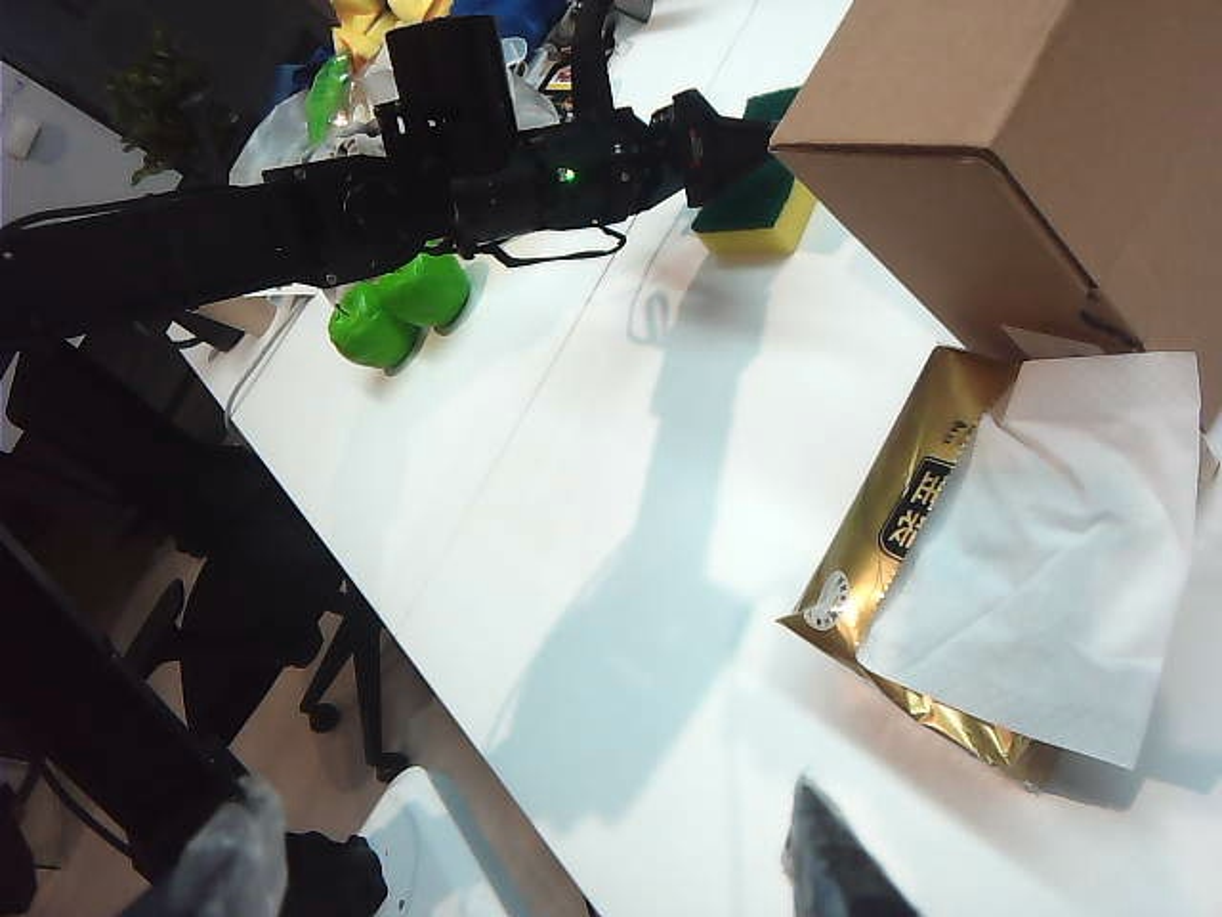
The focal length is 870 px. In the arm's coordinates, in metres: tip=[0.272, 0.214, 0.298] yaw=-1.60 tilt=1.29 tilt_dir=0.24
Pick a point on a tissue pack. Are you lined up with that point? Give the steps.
Tissue pack: at (965, 564)
Spot straight below the gripper: below the picture
Offset right in the picture ≈ -0.020 m
Offset up in the picture ≈ 0.124 m
Picture right, in the arm's axes = (cos(yaw), sin(yaw)) = (cos(-1.60), sin(-1.60)) = (-0.029, -1.000)
Picture up, in the arm's axes = (-sin(yaw), cos(yaw)) = (1.000, -0.029)
Move = offset right * picture right + offset up * picture up = -0.020 * (-0.029, -1.000) + 0.124 * (1.000, -0.029) = (0.125, 0.016) m
Target = tip + move = (0.272, 0.214) + (0.125, 0.016) = (0.397, 0.230) m
Distance to move = sqrt(0.125^2 + 0.016^2) = 0.126 m
Lined up (within 0.02 m)? 0.126 >= 0.02, so no
